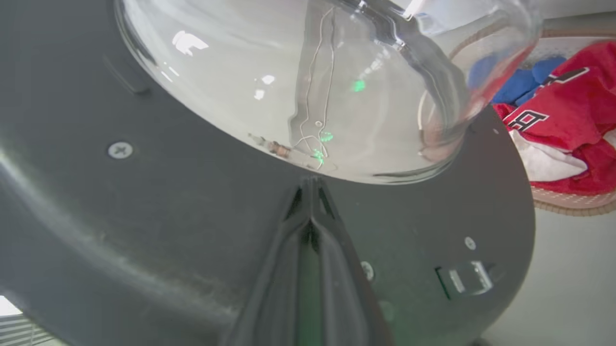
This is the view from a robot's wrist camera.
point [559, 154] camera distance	35.4 cm
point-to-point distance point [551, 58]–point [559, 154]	14.7 cm
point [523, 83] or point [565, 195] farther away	Point [523, 83]
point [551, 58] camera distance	33.6 cm
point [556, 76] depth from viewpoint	30.9 cm
